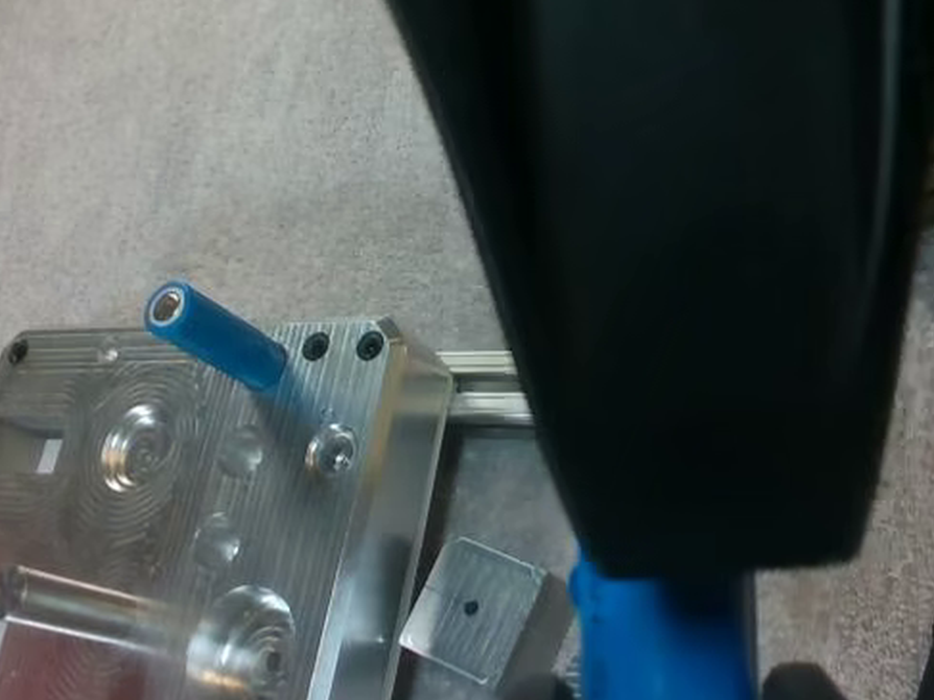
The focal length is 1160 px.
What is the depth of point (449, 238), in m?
0.462
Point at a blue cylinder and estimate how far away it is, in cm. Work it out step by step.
Location: (185, 319)
Edge pixels: (150, 298), (283, 371)
Span in pixels = sqrt((283 - 150)^2 + (371 - 298)^2) = 152 px
Physical span ≈ 4.9 cm
Depth = focal length * physical span / span in pixels = 1160 * 4.9 / 152 = 37.4 cm
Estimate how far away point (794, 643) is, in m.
0.353
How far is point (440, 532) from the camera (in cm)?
41.3
